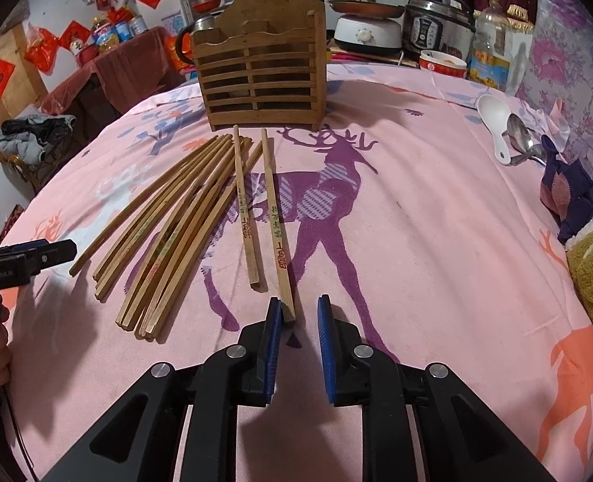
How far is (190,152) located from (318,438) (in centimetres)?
27.3

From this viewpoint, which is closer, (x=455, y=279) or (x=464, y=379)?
(x=464, y=379)

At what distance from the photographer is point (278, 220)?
163 mm

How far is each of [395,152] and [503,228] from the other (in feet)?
0.383

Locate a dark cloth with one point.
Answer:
(567,190)

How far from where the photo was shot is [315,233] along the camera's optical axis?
15.4 centimetres

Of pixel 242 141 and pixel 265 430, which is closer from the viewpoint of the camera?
pixel 265 430

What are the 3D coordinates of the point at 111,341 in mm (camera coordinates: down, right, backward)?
(64, -119, -115)

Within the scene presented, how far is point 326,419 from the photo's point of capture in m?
0.087

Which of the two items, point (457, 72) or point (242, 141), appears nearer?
point (242, 141)

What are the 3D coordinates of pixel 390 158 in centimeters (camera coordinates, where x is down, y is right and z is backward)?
(-7.3, 8.3, -19.8)

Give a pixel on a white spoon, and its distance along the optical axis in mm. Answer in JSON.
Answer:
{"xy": [495, 122], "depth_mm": 249}

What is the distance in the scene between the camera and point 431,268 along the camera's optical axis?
12.8cm

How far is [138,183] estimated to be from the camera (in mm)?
220

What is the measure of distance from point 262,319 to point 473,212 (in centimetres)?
16.4

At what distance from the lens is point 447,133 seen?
23.2 cm

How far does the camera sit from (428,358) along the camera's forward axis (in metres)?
0.098

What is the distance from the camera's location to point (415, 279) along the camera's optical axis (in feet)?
0.413

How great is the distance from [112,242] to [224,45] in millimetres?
227

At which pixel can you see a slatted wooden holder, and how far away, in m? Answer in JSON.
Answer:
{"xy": [259, 79], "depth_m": 0.224}
